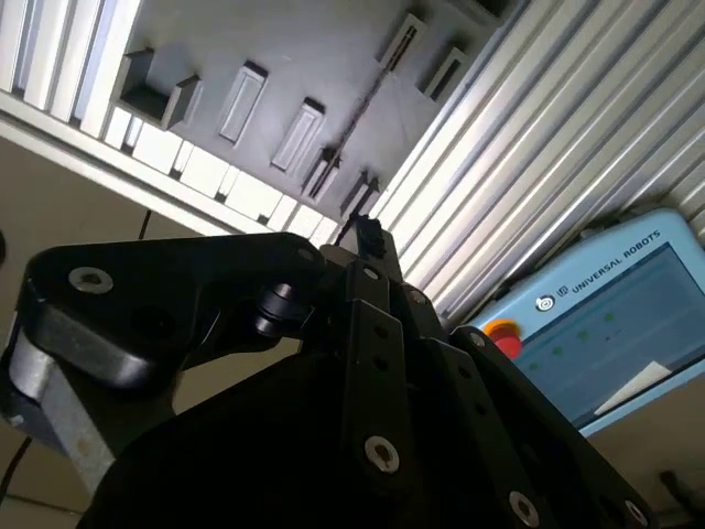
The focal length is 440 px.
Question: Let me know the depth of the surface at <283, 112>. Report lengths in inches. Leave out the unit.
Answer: 12.6

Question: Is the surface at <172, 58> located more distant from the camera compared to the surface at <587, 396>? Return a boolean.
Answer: False

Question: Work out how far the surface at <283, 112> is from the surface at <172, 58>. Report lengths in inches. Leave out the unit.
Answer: 3.3

